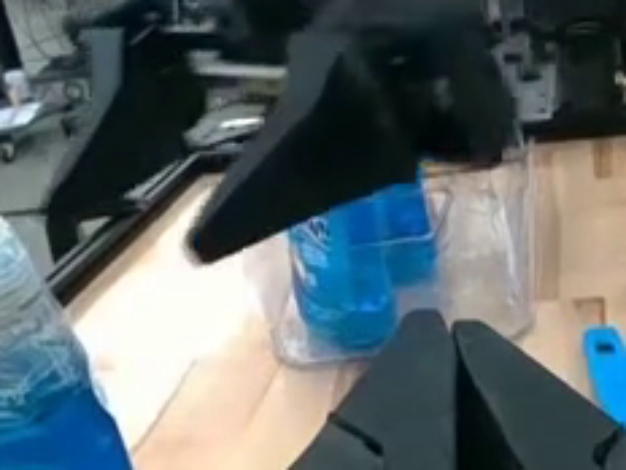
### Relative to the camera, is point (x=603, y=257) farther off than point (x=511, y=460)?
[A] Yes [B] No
A

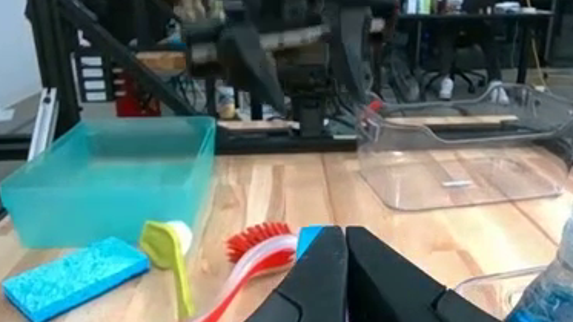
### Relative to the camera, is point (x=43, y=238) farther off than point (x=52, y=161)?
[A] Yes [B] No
B

